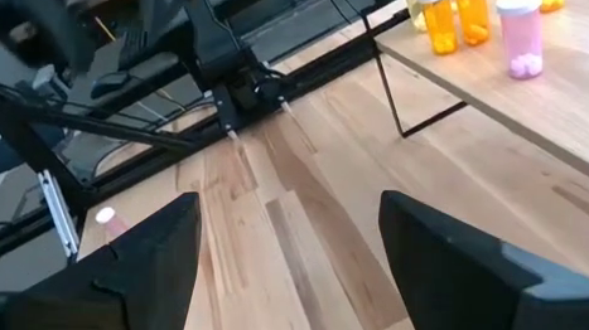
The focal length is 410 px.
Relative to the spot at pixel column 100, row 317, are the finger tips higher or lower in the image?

higher

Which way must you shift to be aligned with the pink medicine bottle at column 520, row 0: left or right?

right

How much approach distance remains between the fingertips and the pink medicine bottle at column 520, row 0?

0.198 m

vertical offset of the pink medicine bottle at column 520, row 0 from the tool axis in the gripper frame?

up: 0.046 m

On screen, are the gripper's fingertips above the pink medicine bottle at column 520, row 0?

no

